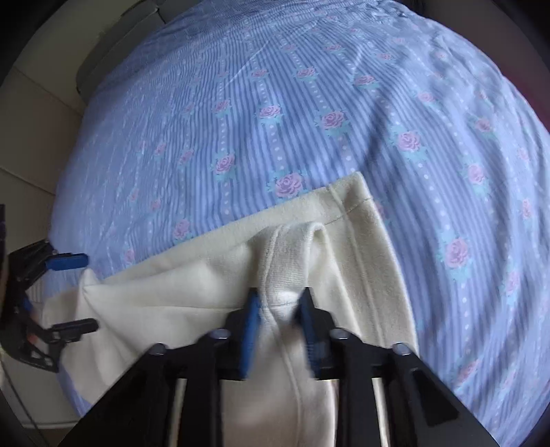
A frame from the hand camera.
the spot at x=144, y=334–the cream pants seen at x=289, y=261 distance: 17.7 cm
the spot at x=204, y=112 depth (from camera): 23.3 cm
the spot at x=334, y=62 distance from lens: 19.2 cm
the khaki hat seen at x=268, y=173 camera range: not in view
pixel of the bedsheet: x=309, y=103
